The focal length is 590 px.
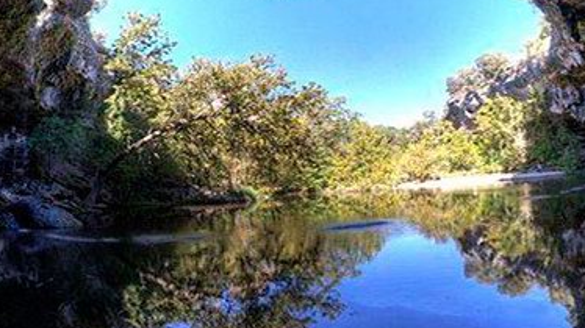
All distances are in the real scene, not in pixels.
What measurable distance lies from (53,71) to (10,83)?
4165 mm

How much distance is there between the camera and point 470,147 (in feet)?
130

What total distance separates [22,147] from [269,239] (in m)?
14.5

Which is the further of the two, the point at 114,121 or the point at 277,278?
the point at 114,121

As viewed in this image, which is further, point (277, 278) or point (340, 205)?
point (340, 205)

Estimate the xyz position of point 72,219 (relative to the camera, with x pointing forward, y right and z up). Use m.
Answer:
(17.76, -6.41, -1.61)

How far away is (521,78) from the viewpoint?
46069mm

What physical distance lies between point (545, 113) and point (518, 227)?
82.3ft

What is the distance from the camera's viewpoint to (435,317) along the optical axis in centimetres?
569

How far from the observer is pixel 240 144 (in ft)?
86.2

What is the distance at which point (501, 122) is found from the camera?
3648cm

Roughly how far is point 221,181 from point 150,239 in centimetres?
1877

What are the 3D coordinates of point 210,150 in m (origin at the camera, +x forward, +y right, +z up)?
(27.78, -3.80, 0.63)

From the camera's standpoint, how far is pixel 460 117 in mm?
63146

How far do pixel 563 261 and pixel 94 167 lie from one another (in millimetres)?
21859

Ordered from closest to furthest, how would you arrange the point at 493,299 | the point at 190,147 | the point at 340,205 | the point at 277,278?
the point at 493,299, the point at 277,278, the point at 340,205, the point at 190,147

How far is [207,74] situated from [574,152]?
19.4 m

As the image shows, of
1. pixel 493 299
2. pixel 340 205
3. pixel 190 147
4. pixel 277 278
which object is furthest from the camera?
pixel 190 147

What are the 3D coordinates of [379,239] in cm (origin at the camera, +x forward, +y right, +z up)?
(1110, 162, -141)

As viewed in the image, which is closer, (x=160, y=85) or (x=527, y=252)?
(x=527, y=252)

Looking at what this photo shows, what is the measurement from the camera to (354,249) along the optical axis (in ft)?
33.2

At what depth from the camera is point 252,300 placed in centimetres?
695

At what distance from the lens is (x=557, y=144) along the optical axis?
106 feet
